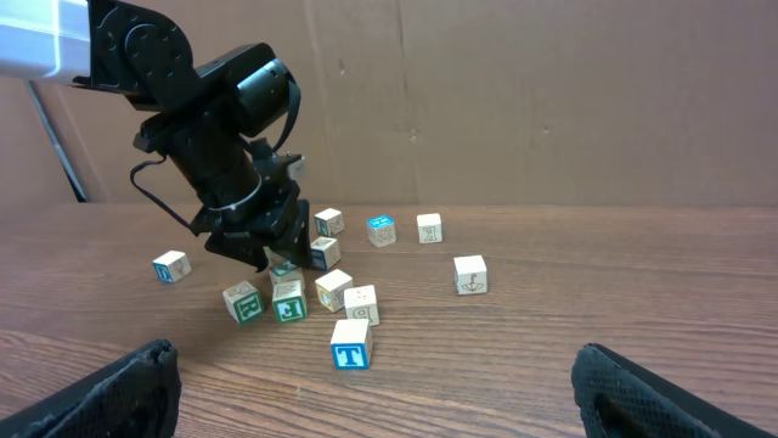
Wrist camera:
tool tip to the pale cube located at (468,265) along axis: 282 millimeters
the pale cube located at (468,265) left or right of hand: right
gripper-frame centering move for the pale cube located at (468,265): 84 millimeters right and 145 millimeters down
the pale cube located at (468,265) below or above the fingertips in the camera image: above
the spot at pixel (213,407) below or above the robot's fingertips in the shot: below
